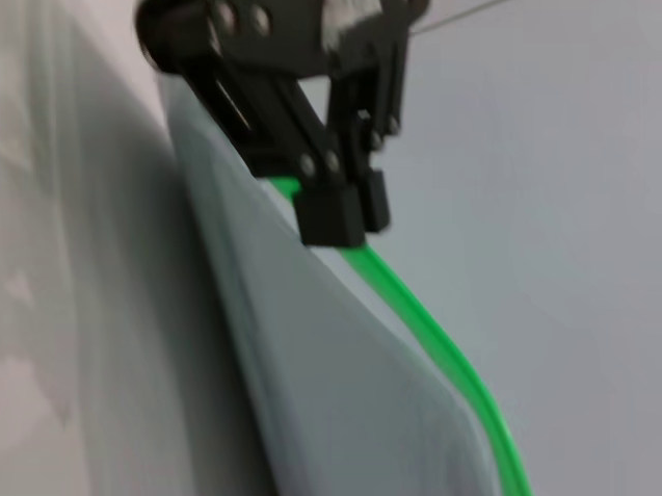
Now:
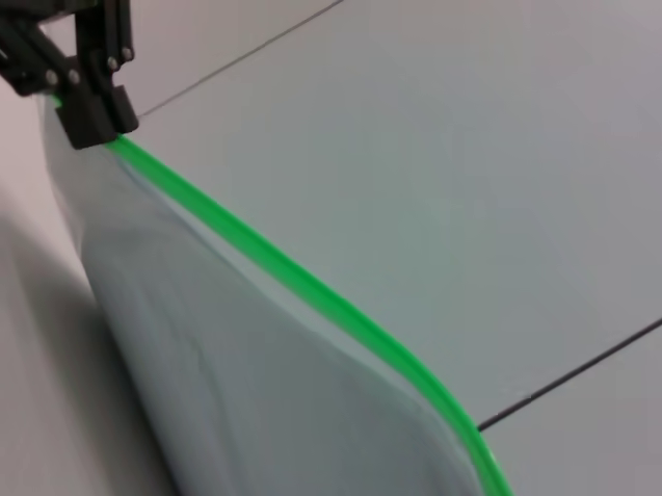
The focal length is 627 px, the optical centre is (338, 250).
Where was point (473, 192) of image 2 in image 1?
[643, 238]
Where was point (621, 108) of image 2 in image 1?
out of view
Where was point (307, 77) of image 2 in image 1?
[463, 67]
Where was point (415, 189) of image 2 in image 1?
[572, 221]
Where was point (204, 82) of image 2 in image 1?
hidden
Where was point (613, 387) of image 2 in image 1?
out of view
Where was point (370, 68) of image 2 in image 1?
[539, 67]
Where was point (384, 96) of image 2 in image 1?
[551, 103]
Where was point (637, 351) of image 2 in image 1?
out of view
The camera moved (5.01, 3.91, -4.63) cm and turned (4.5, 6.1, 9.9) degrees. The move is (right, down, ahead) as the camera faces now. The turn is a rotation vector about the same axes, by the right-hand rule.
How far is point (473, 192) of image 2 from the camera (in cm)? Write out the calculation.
Match in image 1: (643, 238)
Lens distortion: small
Corrected for the turn = (643, 238) rotated by (-4.5, -6.1, -9.9) degrees = (562, 242)
Disparity in x = 562 - 473 = 89 px
Pixels from centre = 562 - 338 = 224 px
Depth = (focal length × move right - pixels from centre × move ahead) / disparity = (627 × 5.01 - 224 × (-4.63)) / 89 = (3141.27 - (-1037.12)) / 89 = 4178.39 / 89 = 46.9 cm
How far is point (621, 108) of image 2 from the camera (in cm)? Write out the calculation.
Match in image 1: out of view, so can't triangulate
Depth by eye ≈ 48.0 cm
